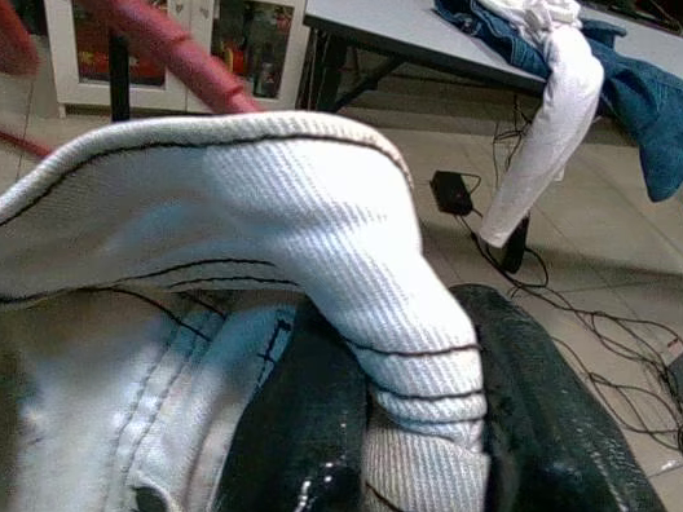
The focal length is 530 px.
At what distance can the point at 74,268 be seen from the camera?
84 millimetres

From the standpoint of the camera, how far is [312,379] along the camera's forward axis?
6.2cm

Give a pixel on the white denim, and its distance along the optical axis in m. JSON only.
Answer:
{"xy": [413, 362], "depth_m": 0.061}

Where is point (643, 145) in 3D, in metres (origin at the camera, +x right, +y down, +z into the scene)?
(0.434, -0.159, 0.721)

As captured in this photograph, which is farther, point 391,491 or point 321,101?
point 321,101

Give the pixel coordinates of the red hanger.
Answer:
(123, 14)

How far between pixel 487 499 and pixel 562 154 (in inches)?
29.52

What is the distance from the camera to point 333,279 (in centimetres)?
6.1

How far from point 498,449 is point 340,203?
0.035 metres

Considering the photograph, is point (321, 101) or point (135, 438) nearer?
point (135, 438)

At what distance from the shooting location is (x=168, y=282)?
0.287 feet

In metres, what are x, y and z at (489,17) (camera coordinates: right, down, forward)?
(0.226, -0.363, 0.775)

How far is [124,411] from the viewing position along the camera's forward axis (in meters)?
0.096

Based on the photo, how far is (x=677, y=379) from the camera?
124.4cm

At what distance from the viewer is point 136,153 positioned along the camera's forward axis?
0.209 feet

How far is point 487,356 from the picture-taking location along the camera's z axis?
2.74 inches

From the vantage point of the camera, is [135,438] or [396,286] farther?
[135,438]

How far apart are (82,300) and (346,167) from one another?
0.228 feet
